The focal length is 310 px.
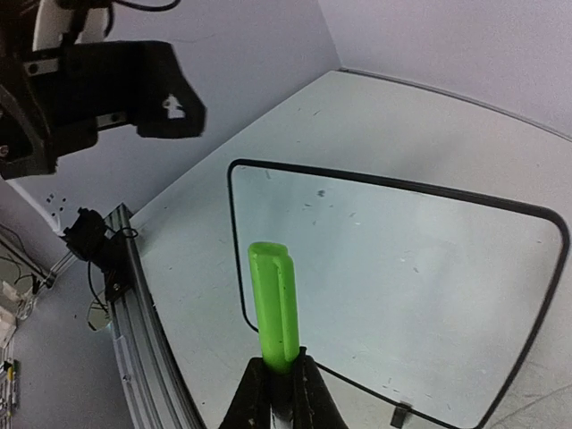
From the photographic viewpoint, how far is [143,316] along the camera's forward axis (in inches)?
18.70

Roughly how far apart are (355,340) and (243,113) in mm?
680

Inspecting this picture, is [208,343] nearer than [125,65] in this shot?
No

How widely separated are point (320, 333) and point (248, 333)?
139 millimetres

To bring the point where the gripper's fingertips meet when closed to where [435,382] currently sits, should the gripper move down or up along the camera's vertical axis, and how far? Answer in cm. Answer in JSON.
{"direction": "down", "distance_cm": 8.8}

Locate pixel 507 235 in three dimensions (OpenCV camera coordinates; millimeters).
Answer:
(135, 12, 148)

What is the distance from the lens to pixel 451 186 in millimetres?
411

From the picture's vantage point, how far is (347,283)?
246 mm

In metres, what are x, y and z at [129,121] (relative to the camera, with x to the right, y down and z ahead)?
(-0.108, -0.068, 0.196)

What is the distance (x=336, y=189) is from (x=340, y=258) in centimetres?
5.7

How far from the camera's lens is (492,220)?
15.3cm

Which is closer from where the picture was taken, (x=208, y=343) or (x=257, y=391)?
(x=257, y=391)

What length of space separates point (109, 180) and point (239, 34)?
48.9 cm

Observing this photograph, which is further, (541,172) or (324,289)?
(541,172)

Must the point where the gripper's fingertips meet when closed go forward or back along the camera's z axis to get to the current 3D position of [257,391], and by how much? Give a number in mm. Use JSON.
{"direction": "back", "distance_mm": 22}

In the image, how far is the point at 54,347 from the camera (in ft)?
1.688

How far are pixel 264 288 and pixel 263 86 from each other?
79.1 centimetres

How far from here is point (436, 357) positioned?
0.664 feet

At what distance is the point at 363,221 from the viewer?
22.0 cm

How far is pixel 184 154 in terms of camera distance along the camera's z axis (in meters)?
0.758

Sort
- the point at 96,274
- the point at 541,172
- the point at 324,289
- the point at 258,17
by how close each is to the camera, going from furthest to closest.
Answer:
the point at 258,17 → the point at 96,274 → the point at 541,172 → the point at 324,289

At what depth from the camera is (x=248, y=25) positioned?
2.224 feet

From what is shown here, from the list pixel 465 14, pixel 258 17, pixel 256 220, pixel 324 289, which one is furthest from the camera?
pixel 258 17

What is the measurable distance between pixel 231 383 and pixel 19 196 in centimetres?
67.6

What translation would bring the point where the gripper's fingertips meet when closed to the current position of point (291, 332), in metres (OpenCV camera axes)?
(0.001, -0.017, -0.008)

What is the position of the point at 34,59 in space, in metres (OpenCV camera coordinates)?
(-0.143, -0.091, 0.123)

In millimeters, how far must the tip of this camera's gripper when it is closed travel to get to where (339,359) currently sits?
215
